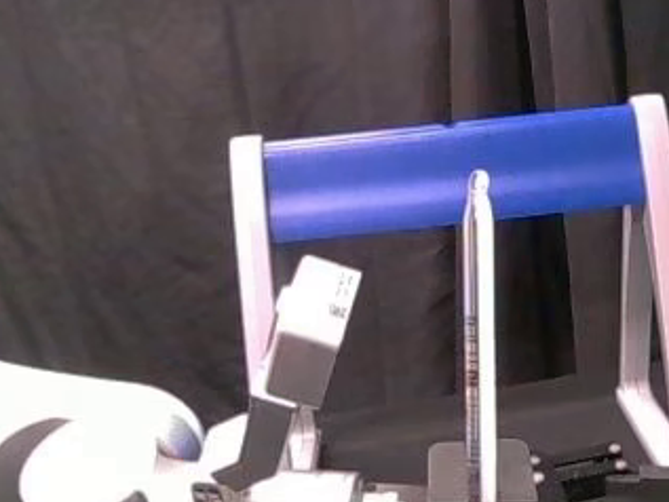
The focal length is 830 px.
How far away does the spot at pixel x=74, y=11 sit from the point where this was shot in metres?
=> 1.31 m, roughly.
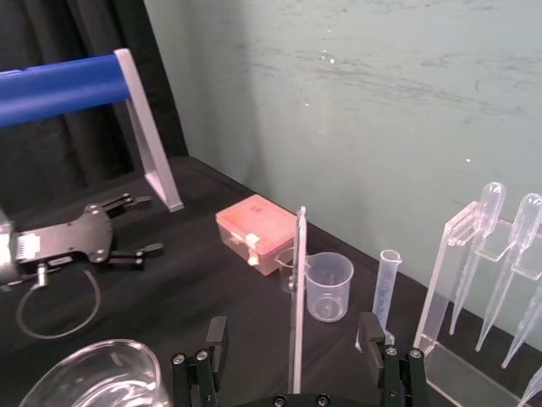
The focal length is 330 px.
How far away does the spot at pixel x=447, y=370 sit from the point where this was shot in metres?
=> 0.33 m, roughly.
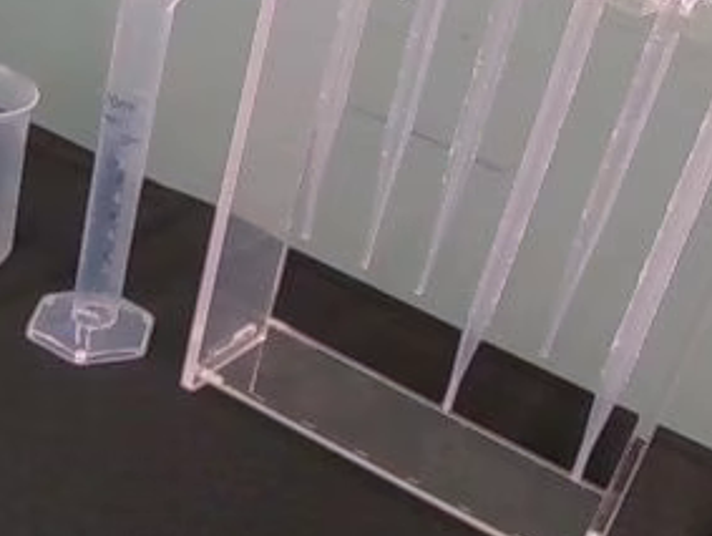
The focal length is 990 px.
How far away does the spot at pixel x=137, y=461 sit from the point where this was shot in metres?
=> 0.33 m, roughly.
